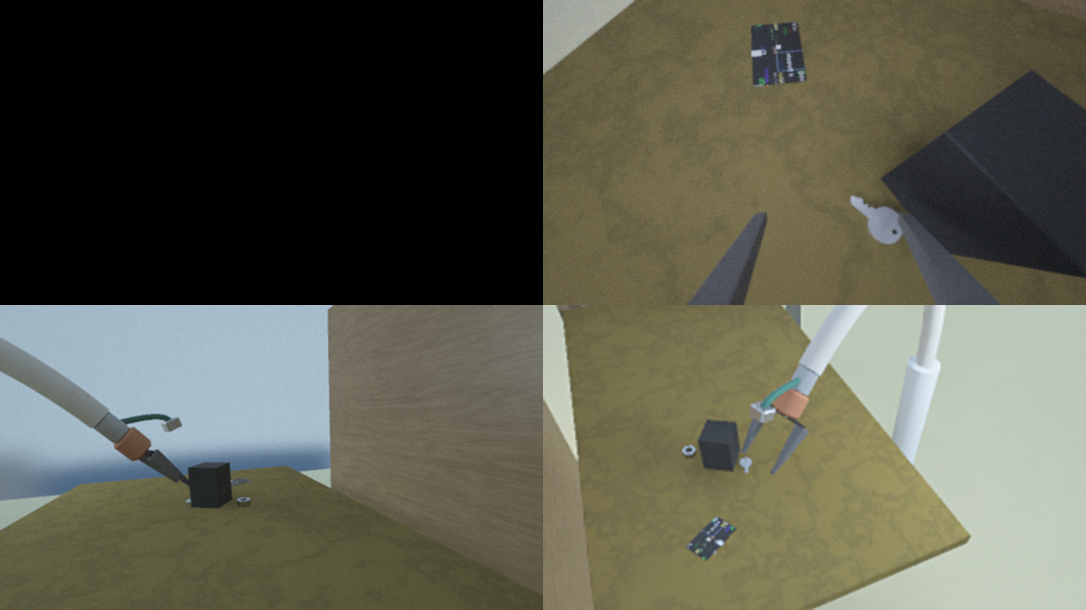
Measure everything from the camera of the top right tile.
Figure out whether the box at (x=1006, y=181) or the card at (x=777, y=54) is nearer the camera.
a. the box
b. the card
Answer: a. the box
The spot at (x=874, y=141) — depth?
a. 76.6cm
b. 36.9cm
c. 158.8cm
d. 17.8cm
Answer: d. 17.8cm
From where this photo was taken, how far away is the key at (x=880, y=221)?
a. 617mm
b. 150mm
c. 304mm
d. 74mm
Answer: b. 150mm
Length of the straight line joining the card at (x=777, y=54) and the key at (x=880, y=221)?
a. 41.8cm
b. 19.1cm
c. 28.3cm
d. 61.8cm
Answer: b. 19.1cm
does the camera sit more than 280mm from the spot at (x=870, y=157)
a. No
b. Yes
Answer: a. No
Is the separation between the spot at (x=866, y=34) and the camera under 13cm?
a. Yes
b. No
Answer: b. No
